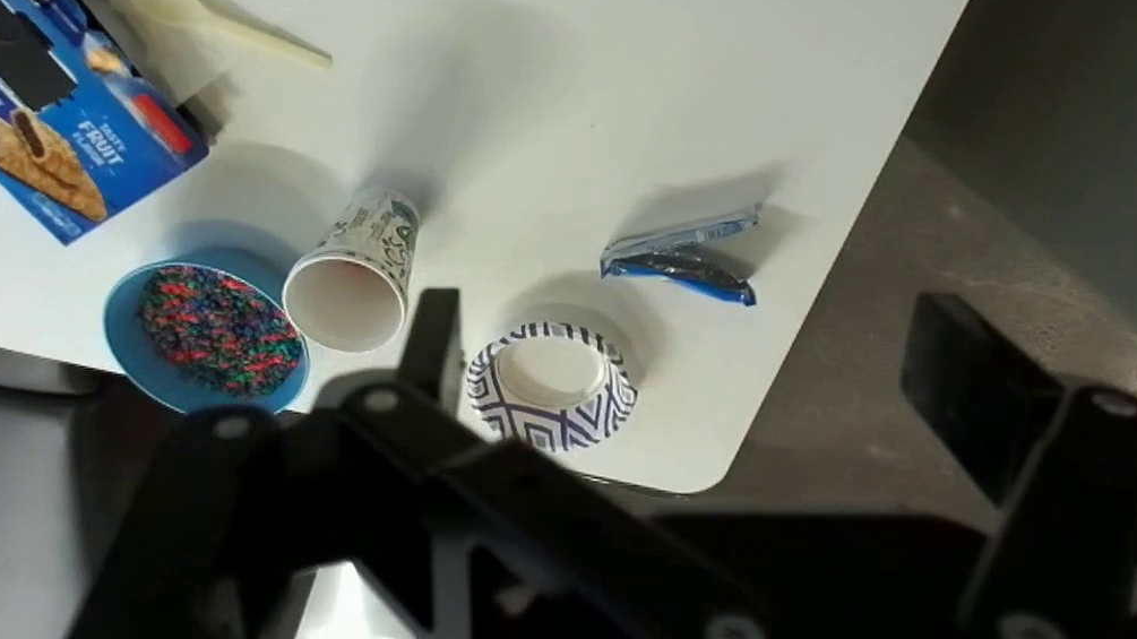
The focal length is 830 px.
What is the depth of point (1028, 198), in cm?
76.6
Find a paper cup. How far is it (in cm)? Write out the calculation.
Pixel: (376, 232)
Edge pixels: (337, 349), (361, 191)
Span in pixels = √((361 − 337)² + (349 − 191)²) = 160 px
True span ≈ 12.8 cm
Depth = focal length × true span / span in pixels = 830 × 12.8 / 160 = 66.4 cm
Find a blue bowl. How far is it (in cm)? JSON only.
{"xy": [125, 321], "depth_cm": 71.4}
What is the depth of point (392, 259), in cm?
59.8
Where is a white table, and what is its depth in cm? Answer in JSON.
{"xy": [698, 51], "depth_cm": 59.3}
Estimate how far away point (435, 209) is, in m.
0.687
